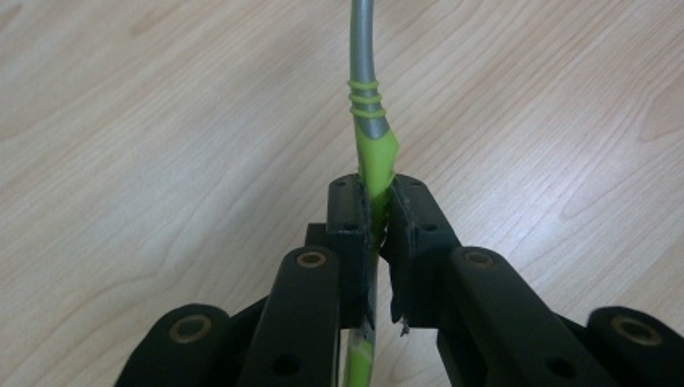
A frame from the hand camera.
- What's the camera's distance to the point at (492, 299)? Reply in plain English.
- The camera depth at the point at (492, 299) is 6.1 centimeters.
- If you stretched a string from the point at (492, 299) straight to the point at (555, 165), how long would it be? Reply in plain English.
- Measured point to point, the point at (492, 299) and the point at (555, 165) are 14.7 centimeters apart.
- The point at (112, 316) is how far from the camera? Reply in plain English.
- The camera's distance to the point at (112, 316) comes out to 17.0 centimeters.
- Where along the depth axis is the point at (399, 229), counting from the camera? Reply in plain English.
- The point at (399, 229) lies at roughly 8.9 centimeters from the camera.
- Identify the one closer to the camera: the point at (204, 324) or the point at (284, 205). Reply in plain English.
- Of the point at (204, 324) and the point at (284, 205), the shallower in depth is the point at (204, 324).
- Is the point at (555, 165) more distant from the camera than 9.9 centimeters? (Y/N)
- Y
